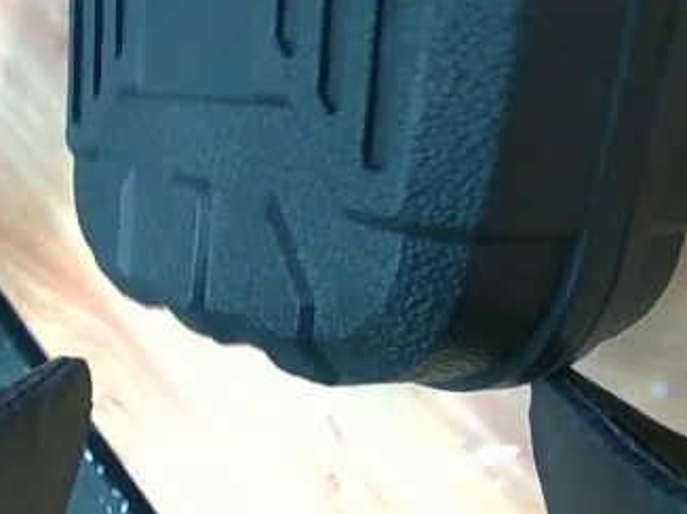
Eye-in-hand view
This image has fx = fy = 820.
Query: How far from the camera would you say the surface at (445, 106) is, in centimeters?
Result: 10.8
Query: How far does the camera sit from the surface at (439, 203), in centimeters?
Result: 11.0
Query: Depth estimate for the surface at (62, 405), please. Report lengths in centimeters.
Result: 13.6
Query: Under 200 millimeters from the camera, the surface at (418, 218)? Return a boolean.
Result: true
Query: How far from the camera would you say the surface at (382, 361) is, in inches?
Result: 4.8
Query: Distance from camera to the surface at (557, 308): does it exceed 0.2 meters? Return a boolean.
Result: false
